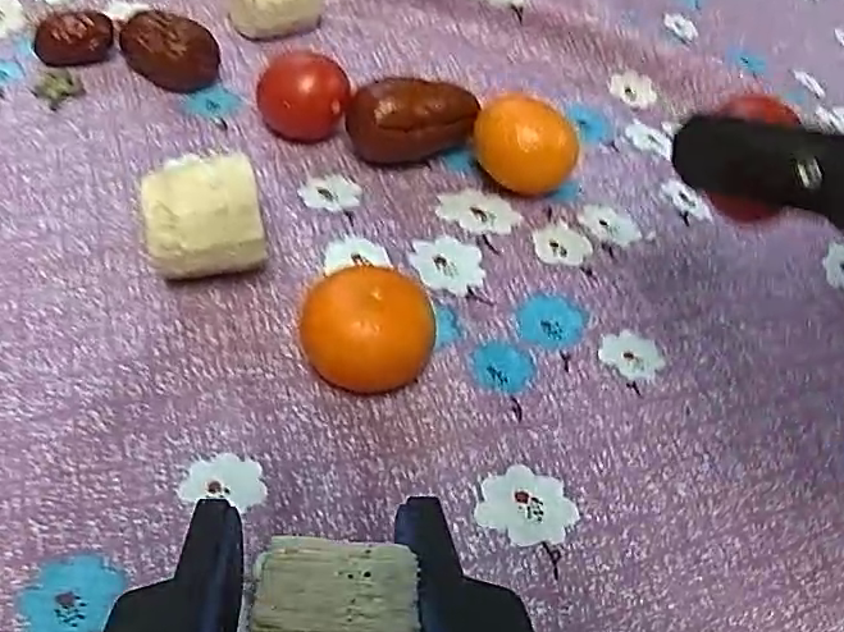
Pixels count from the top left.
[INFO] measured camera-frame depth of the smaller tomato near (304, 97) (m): 0.25
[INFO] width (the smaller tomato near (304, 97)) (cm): 3
